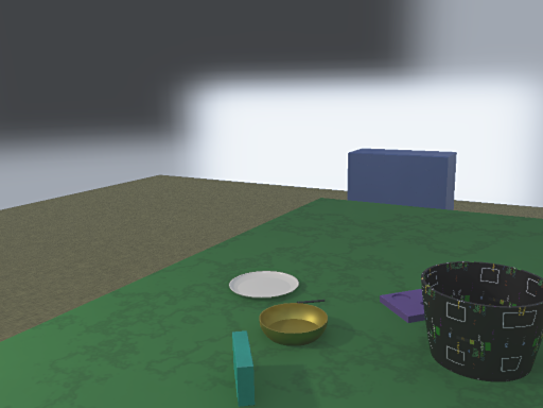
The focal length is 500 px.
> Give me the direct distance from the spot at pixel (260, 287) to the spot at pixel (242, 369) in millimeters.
369
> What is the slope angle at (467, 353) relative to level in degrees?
80
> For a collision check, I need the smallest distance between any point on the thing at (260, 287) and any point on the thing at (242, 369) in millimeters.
211
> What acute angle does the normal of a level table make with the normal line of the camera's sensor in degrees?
77
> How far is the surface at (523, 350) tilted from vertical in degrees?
10
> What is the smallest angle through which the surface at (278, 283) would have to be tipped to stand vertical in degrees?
89
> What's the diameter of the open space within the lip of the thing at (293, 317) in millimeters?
102
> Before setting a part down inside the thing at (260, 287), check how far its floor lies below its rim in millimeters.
8
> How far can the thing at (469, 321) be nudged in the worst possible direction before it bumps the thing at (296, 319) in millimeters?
142
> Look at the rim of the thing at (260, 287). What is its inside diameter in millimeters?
129
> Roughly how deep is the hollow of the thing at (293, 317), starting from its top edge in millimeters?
23
